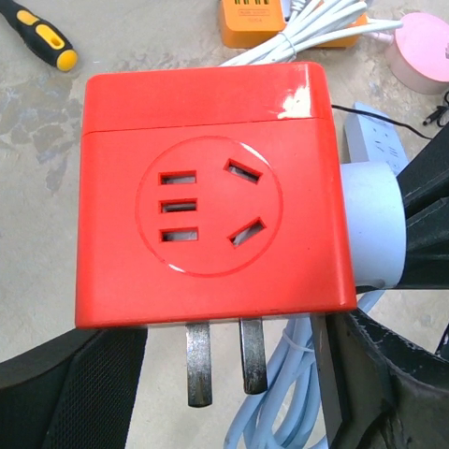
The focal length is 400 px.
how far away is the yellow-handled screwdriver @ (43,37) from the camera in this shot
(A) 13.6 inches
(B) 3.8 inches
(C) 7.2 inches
A
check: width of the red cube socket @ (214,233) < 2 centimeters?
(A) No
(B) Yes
A
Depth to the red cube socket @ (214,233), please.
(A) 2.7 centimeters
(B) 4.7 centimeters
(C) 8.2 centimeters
C
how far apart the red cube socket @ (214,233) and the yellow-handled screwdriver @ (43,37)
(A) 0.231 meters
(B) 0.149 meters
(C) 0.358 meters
C
